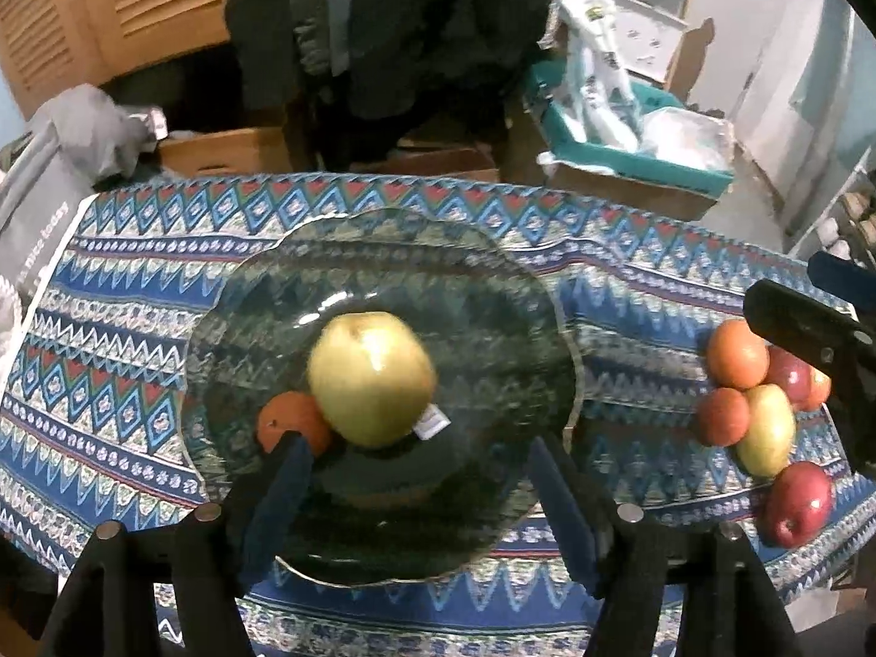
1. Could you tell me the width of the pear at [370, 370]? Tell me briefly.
Best guess: 65 millimetres.
